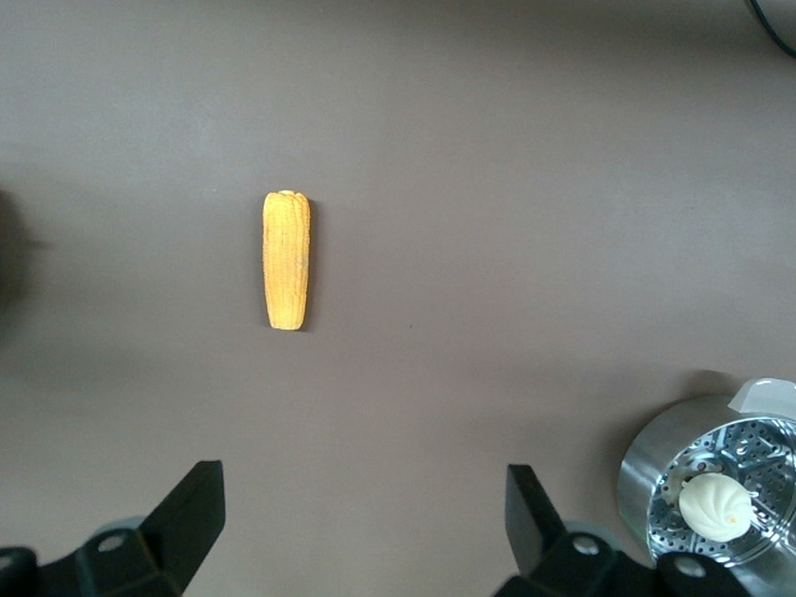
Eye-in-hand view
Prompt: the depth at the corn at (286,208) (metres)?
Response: I'd estimate 0.52 m.

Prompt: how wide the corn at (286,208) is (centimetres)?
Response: Roughly 5 cm.

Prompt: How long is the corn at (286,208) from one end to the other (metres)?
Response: It's 0.15 m long.

